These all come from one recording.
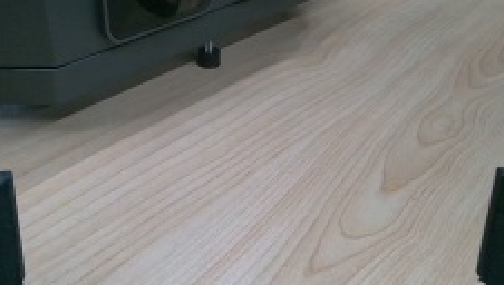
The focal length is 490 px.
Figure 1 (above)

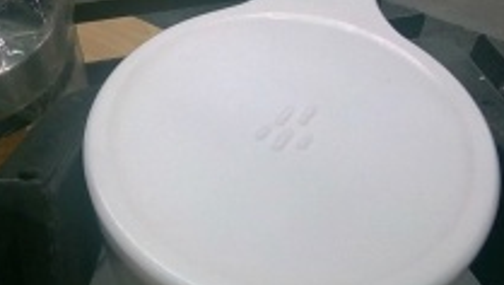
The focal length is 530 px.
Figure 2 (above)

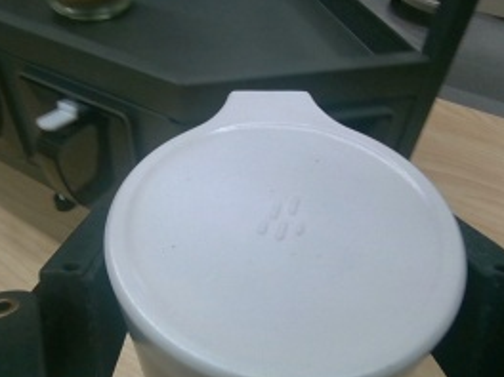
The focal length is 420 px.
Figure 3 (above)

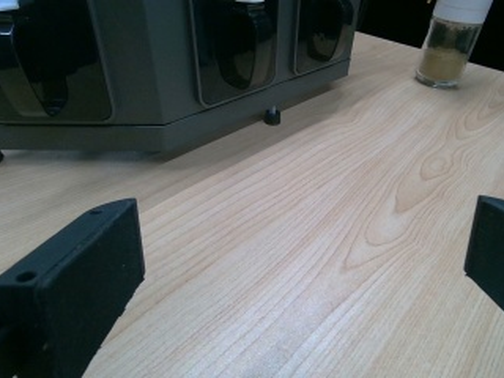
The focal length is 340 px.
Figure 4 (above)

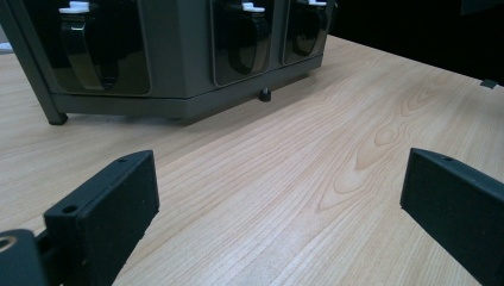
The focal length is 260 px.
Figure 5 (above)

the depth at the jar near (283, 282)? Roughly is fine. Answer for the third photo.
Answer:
7 cm
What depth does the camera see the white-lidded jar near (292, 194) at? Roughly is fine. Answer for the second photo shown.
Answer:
7 cm
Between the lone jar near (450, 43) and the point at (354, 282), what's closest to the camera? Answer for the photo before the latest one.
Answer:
The point at (354, 282)
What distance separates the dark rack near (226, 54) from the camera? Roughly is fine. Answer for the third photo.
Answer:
27 cm
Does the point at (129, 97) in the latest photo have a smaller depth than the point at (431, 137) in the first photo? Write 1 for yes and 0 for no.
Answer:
1
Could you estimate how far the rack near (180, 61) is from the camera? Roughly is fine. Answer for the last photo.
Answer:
24 cm
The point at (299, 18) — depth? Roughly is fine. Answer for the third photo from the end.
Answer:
31 cm
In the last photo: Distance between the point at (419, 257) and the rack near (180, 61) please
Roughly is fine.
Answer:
25 cm
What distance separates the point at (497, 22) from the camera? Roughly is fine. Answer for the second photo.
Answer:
161 cm
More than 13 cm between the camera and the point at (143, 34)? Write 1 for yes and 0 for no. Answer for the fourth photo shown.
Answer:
1
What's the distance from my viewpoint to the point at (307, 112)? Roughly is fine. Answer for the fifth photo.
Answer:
36 cm
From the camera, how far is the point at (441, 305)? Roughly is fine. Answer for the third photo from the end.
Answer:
7 cm
